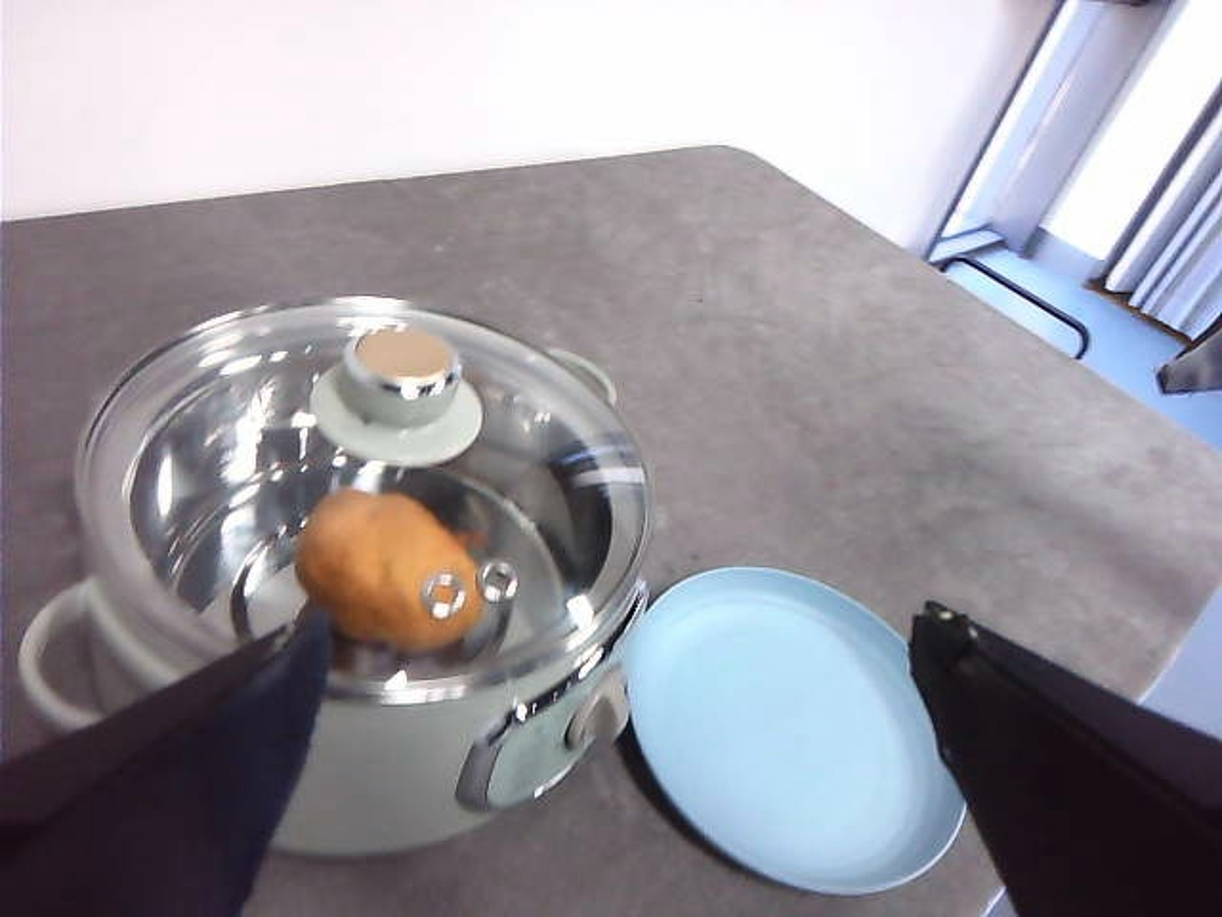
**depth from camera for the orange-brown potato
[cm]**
About 38.0cm

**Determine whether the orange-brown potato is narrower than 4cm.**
Nope

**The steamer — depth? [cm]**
About 33.3cm

